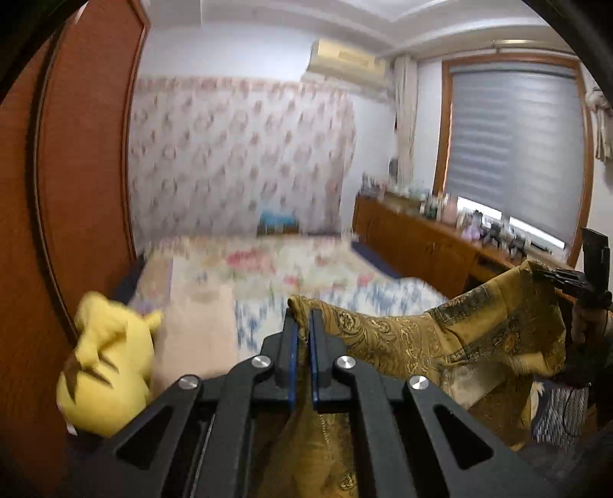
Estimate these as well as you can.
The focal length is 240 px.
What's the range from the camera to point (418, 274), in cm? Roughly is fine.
Roughly 176 cm from the viewpoint.
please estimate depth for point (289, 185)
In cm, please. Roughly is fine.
Somewhere near 224 cm.
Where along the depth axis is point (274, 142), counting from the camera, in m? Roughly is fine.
About 2.02 m from the camera.
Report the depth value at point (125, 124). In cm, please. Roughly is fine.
It's 79 cm away.
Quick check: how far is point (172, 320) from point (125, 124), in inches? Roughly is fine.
The distance is about 43 in.
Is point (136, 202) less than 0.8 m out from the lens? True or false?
False.
